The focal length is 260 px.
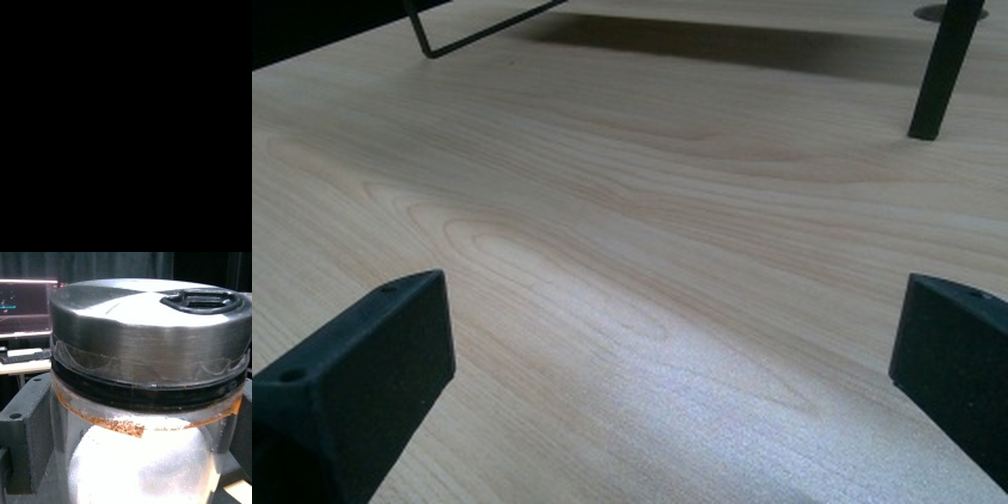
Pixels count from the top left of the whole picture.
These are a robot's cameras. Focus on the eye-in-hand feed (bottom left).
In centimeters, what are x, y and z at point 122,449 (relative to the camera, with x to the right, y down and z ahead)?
(-0.1, 1.7, 6.3)

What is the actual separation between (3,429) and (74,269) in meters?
2.179

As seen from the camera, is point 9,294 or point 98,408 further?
point 9,294

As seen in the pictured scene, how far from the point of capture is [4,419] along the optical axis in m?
0.067

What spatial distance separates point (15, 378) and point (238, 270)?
1677 mm

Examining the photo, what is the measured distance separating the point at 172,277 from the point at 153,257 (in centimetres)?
26.6

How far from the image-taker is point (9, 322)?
1736 millimetres

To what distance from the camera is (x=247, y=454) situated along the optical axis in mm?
84

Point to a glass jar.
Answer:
[138, 465]

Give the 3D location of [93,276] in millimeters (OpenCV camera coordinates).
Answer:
(-267, -833, 2103)

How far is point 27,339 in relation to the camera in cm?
189.2

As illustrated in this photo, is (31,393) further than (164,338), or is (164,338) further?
(31,393)

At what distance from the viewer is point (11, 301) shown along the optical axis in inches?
67.51

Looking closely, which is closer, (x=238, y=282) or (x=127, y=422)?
(x=127, y=422)

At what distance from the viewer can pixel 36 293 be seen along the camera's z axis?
5.885 feet

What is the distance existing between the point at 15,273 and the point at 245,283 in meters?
1.531

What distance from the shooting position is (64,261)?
6.503 feet

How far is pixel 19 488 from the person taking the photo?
0.241 feet
